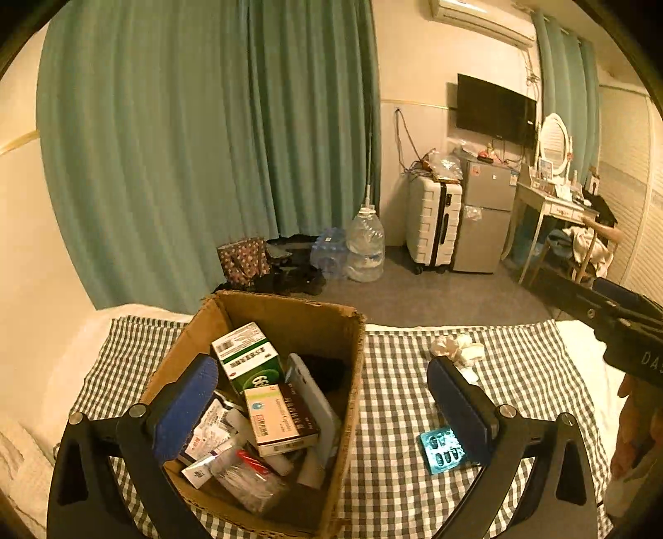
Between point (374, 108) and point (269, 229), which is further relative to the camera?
point (269, 229)

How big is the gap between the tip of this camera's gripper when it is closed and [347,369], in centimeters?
26.8

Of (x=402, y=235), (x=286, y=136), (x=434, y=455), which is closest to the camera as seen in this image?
(x=434, y=455)

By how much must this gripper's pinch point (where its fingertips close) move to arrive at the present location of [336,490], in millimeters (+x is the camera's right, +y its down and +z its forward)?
(13, 136, 31)

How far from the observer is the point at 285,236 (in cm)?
212.5

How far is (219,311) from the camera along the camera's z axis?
365 mm

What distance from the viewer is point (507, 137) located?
1.257m

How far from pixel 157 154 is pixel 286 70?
48.88 inches

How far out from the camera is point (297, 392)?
1.044ft

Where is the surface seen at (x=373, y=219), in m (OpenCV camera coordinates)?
(0.305, -0.380, 1.441)

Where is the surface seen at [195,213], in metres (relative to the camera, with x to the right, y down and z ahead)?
(-0.628, -0.353, 1.139)

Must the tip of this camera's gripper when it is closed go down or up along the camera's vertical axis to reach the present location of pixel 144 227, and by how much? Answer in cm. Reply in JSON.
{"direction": "up", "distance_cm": 24.4}

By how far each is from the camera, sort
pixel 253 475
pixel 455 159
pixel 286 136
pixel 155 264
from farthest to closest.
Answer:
1. pixel 286 136
2. pixel 455 159
3. pixel 155 264
4. pixel 253 475

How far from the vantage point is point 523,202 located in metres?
1.416

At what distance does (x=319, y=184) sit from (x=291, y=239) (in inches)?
21.49

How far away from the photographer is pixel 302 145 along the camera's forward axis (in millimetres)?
1689

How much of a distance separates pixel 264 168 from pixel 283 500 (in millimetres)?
1948

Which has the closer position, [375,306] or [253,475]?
[253,475]

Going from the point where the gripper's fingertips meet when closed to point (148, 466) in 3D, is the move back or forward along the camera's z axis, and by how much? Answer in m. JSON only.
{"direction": "back", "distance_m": 0.087}

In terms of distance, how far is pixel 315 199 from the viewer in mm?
1935

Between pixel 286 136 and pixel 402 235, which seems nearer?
pixel 286 136

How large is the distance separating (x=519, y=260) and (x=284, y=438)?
220.2 centimetres

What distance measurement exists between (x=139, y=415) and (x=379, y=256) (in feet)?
5.103

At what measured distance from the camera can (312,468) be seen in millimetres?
256

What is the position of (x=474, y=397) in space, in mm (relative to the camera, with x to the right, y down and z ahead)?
(55, 41, 73)

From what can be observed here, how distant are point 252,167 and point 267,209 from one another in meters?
0.372

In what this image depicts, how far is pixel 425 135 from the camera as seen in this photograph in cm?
147.5
